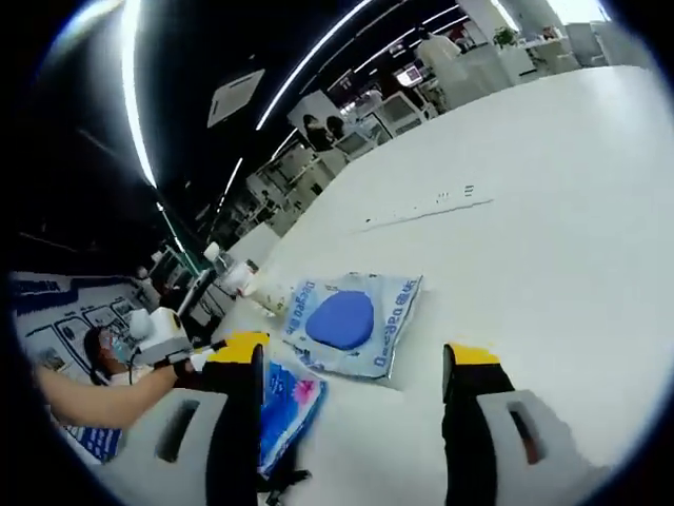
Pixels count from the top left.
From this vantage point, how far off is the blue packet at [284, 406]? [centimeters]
Approximately 18.9 cm

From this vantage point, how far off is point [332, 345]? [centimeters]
Approximately 22.7 cm

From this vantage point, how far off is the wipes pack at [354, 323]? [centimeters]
Approximately 22.8 cm

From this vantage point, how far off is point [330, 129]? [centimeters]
Approximately 261.3 cm

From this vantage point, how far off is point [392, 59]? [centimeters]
Approximately 223.6 cm

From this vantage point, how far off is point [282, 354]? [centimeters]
Approximately 29.1 cm

